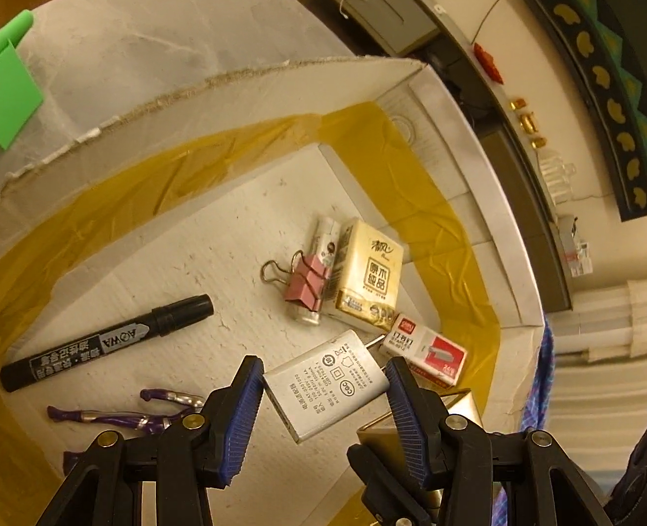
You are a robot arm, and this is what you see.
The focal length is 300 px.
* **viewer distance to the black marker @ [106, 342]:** 12 cm.
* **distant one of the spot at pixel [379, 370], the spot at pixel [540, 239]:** The spot at pixel [540, 239].
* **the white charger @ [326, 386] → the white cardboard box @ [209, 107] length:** 10 cm.
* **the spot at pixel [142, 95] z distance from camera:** 17 cm.
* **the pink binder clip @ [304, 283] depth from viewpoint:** 19 cm.
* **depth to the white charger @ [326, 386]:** 11 cm.
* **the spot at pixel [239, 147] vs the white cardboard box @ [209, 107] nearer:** The white cardboard box @ [209, 107].
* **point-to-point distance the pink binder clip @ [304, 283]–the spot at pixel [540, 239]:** 154 cm.
